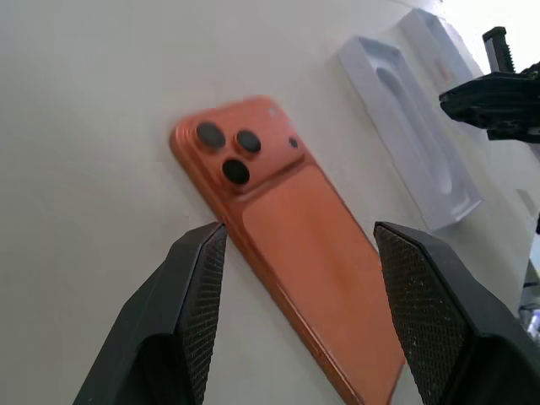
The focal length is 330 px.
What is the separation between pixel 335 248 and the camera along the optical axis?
186 mm

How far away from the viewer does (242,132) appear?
0.166m

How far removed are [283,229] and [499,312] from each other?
11.3cm

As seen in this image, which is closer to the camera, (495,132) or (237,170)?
(237,170)

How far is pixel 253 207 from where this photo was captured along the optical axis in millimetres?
158

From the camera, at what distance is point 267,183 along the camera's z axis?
170 mm

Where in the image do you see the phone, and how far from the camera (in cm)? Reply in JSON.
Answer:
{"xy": [287, 219], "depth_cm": 17.0}

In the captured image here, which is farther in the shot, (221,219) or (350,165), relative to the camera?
(350,165)

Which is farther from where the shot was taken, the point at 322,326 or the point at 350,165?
the point at 350,165

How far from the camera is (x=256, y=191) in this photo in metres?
0.163

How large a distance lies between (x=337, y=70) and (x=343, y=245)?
17.7 cm

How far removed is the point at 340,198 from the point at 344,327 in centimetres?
7.8

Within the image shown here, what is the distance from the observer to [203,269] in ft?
0.245

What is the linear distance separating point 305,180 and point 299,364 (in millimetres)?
95

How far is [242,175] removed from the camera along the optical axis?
0.519ft

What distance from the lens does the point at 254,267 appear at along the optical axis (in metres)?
0.153

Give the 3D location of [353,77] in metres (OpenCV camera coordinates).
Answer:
(0.075, -0.115, 0.299)

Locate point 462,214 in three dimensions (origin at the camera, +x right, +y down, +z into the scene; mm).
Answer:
(175, 10, 301)
